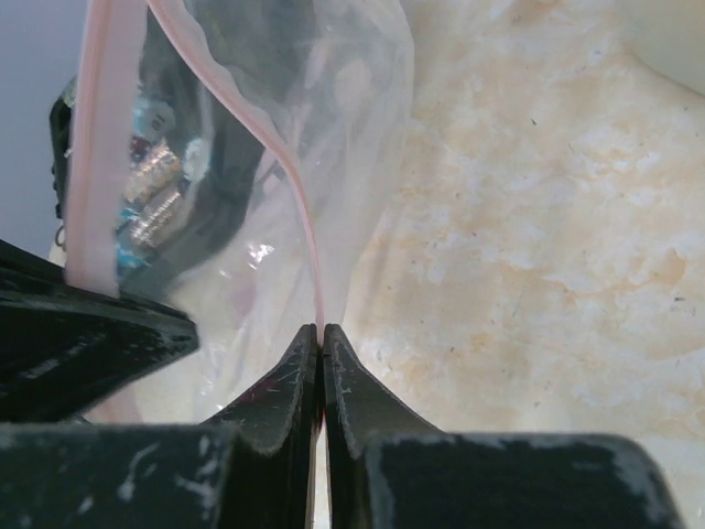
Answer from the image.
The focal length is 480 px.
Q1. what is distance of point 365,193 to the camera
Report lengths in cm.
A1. Approximately 37.2 centimetres.

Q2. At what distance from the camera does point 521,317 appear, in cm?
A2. Approximately 30.0 centimetres.

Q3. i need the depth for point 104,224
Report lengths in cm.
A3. Approximately 14.5 centimetres.

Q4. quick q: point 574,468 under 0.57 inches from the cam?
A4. No.

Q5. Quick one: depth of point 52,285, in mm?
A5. Approximately 142 millimetres.

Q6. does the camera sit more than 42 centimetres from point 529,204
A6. No.

